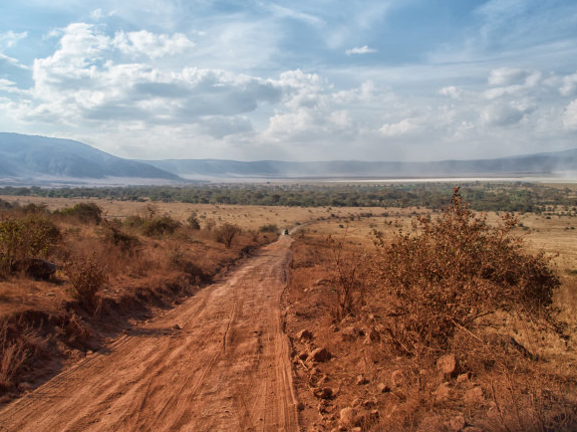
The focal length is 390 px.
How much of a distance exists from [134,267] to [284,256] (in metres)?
10.9

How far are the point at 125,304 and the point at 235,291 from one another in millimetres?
4007

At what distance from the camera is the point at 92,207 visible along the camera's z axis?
28613 millimetres

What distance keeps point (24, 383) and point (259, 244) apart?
23.7 meters

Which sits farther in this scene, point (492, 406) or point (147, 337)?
point (147, 337)

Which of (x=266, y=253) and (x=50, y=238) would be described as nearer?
(x=50, y=238)

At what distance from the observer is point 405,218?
56.4m

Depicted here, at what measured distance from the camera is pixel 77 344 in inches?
278

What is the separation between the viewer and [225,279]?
1534cm

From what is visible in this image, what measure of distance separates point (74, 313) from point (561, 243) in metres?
31.8

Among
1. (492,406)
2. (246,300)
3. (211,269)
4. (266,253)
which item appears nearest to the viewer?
(492,406)

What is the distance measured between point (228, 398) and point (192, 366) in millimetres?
1316

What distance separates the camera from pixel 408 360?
5739 millimetres

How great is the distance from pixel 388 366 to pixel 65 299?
6.77 m

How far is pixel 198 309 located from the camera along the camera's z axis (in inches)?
418

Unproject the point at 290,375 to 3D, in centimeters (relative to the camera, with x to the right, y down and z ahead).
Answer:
(3, 263, 636)

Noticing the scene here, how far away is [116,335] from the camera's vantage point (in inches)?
315

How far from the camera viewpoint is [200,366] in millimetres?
6585

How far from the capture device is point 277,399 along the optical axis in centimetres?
554

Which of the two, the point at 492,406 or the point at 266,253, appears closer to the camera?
the point at 492,406

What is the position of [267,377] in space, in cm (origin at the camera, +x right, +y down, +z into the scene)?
(-34, 264, 629)

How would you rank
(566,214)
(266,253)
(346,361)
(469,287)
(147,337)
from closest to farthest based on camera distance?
(469,287) → (346,361) → (147,337) → (266,253) → (566,214)

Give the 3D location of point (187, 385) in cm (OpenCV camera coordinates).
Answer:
(-154, 259, 588)
